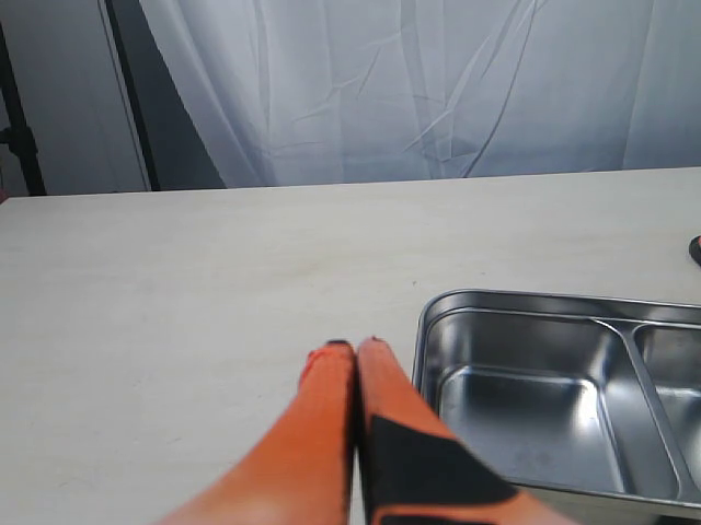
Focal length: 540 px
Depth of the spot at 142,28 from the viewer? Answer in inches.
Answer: 37 inches.
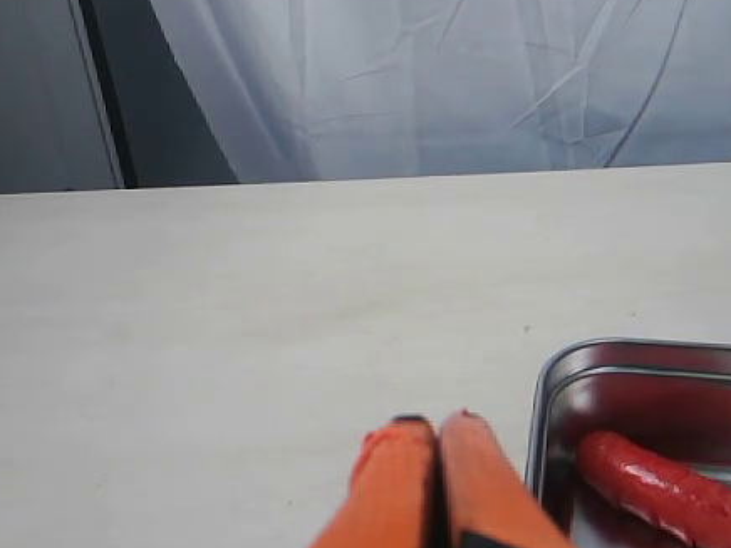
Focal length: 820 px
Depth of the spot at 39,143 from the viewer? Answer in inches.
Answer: 43 inches.
